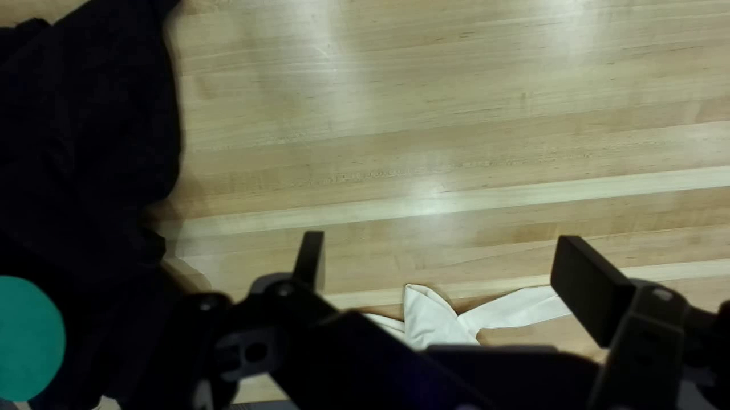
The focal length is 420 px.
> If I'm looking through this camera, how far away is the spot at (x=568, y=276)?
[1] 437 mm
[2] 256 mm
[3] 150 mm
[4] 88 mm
[3] 150 mm
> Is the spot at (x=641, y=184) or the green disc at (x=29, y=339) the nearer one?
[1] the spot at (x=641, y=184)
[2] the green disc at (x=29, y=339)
[2] the green disc at (x=29, y=339)
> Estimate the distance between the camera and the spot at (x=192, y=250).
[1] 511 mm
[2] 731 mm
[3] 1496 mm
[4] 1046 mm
[1] 511 mm
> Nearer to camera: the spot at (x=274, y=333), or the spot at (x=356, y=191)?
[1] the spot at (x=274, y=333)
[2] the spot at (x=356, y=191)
[1] the spot at (x=274, y=333)
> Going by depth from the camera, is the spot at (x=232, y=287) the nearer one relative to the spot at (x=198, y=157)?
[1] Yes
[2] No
[2] No
